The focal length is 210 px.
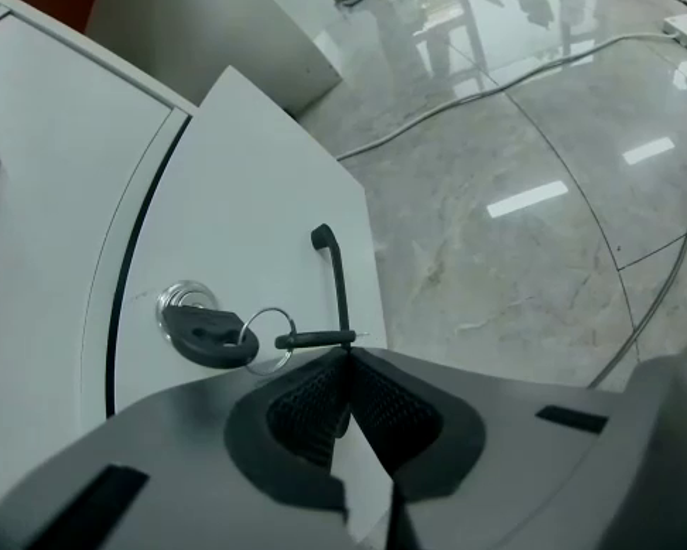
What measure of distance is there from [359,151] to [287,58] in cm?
38.4

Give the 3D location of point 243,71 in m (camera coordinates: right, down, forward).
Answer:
(-0.285, -0.558, 0.405)

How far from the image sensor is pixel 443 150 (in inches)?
10.69

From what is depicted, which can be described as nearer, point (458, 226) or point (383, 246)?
point (458, 226)

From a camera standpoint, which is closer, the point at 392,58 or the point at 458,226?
the point at 458,226

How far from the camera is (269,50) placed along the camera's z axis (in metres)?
0.360

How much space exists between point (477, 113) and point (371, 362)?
14.85 inches

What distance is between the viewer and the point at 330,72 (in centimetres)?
44.3

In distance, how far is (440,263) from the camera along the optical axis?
25.4 cm

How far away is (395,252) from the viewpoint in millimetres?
293

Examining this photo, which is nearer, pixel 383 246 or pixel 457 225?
pixel 457 225

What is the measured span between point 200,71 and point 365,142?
0.548 m

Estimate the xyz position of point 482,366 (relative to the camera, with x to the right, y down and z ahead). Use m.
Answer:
(0.150, 0.105, 0.206)

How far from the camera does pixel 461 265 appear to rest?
239mm

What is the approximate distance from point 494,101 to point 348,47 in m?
0.631

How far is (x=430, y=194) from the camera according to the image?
10.85 inches

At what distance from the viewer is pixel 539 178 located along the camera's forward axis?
0.191 m
